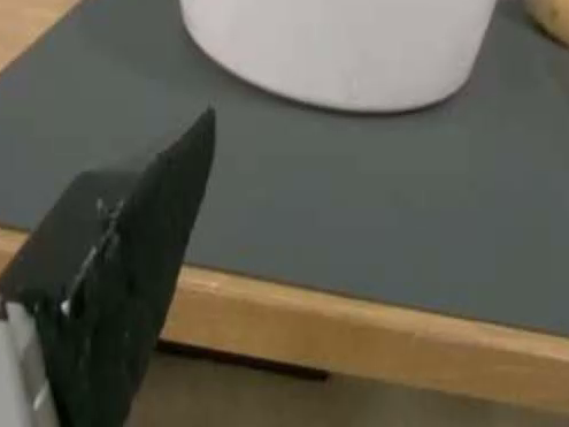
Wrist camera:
- In this photo, does the surface at 254,199 lie less than 6.4 inches from the point the shot was taken from?
1. No 2. Yes
- 1. No
- the depth at the surface at 62,344?
1. 2.2 inches 2. 3.2 inches
- 2. 3.2 inches
- How much more distant than the surface at 202,139 is the surface at 486,352?
1. 3.3 inches 2. 1.6 inches
- 1. 3.3 inches
- the surface at 154,55 further than 30 inches from cam
1. Yes 2. No
- 2. No
- Depth order question: does the surface at 491,340 come after the surface at 232,149 going away from the camera?
1. No 2. Yes
- 1. No
